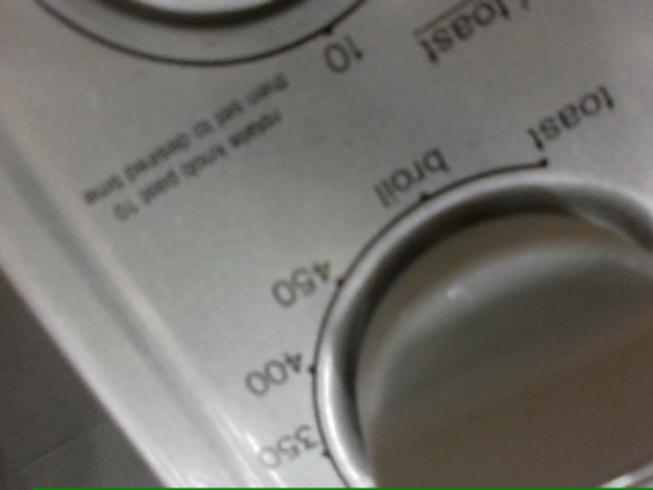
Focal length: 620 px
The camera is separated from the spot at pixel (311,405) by 6.3cm.
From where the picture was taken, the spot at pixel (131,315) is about 6.1cm away.
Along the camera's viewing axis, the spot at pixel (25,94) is 5.7cm out.
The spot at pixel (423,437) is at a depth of 5.4cm.
